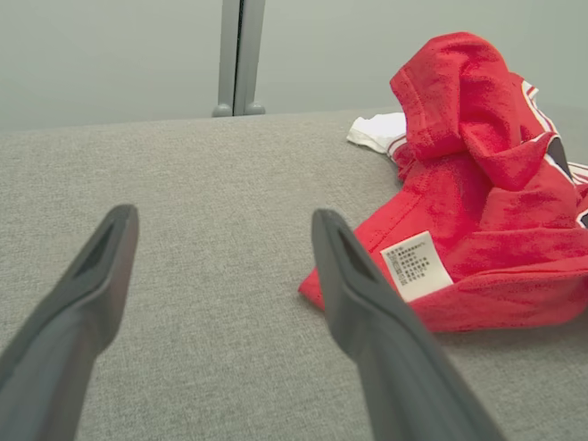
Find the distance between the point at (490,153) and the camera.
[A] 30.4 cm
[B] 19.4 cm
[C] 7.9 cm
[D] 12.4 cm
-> A
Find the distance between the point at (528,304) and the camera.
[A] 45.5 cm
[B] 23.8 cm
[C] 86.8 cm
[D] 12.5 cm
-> B
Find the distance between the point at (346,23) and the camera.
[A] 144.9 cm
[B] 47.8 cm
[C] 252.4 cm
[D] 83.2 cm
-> D
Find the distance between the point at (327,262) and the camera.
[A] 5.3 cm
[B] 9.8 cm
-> B
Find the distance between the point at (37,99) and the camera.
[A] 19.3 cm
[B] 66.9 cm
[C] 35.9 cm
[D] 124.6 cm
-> B
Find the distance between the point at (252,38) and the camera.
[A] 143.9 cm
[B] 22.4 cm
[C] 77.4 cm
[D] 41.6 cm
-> C
